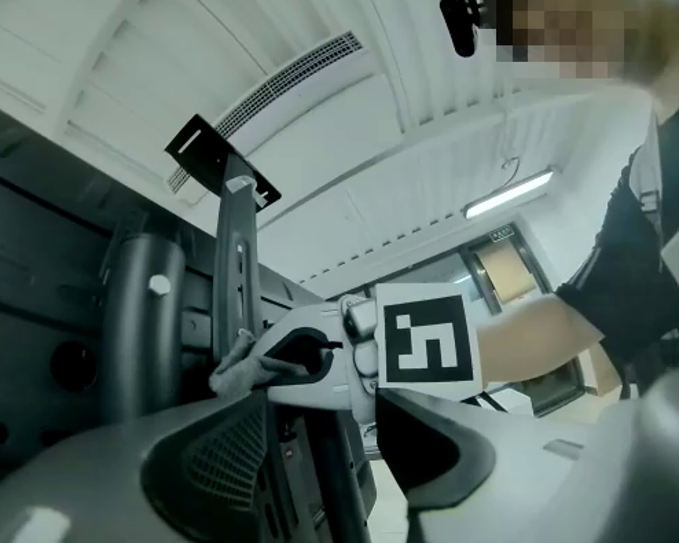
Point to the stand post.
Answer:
(342, 535)

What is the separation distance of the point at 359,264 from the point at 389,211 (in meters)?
1.060

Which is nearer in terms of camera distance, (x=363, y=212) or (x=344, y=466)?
(x=344, y=466)

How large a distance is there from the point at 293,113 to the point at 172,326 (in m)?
1.267

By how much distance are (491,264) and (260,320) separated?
3.567 meters

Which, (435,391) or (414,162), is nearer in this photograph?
(435,391)

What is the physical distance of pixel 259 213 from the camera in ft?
4.961

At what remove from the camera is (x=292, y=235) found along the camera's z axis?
94.09 inches

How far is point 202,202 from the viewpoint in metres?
1.264

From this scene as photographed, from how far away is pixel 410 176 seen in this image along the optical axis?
6.677 feet

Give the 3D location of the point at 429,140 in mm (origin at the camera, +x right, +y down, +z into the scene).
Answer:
(705, -1020, 1447)

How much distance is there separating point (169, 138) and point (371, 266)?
2.834 meters

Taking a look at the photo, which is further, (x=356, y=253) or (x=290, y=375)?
(x=356, y=253)

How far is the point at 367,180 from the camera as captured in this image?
77.34 inches

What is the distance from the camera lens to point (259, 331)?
23.0cm

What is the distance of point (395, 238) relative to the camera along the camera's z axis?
3.059 meters

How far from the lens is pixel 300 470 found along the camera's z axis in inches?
9.60

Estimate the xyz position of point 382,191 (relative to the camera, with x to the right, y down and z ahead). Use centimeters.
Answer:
(46.1, -84.6, 214.8)
